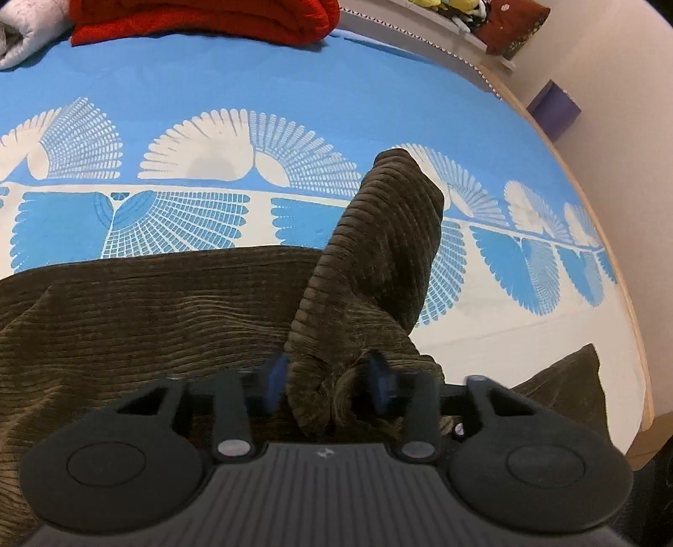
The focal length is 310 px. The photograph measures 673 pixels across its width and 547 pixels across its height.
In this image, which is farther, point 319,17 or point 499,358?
point 319,17

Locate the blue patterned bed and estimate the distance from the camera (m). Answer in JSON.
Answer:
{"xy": [295, 105], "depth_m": 0.422}

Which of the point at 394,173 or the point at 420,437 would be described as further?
the point at 394,173

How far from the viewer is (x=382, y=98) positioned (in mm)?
532

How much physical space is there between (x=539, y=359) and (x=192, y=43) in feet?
2.652

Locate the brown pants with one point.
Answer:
(147, 316)

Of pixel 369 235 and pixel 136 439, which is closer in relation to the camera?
pixel 136 439

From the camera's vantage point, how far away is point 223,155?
1.088 feet

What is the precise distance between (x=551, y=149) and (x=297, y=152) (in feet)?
3.171

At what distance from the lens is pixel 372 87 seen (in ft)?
1.776

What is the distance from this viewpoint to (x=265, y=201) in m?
0.323

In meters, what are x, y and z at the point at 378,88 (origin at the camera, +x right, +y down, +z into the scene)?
(0.104, -0.397, 0.550)

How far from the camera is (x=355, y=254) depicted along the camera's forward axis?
0.173 m

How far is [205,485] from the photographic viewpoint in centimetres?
4.7

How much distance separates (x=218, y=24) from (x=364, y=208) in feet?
1.918

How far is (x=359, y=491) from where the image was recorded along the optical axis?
48 millimetres

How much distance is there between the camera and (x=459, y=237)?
41.9cm

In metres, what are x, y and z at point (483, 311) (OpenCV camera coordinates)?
(0.201, 0.038, 0.370)

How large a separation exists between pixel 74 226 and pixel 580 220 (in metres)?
1.074
